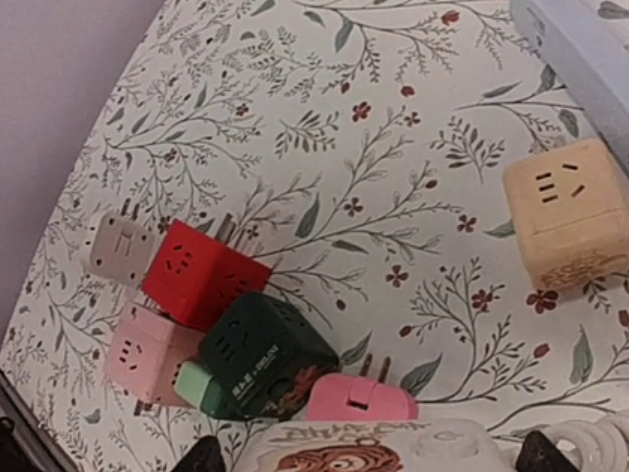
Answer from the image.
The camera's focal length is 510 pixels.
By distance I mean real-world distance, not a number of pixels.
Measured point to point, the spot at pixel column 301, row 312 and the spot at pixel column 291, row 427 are 24.2 centimetres apart.
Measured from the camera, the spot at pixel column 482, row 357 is 27.3 centimetres away.
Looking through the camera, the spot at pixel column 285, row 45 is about 45.8 centimetres away.
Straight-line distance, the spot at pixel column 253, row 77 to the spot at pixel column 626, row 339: 38.3 centimetres.
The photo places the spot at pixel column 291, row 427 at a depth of 10.6 centimetres.
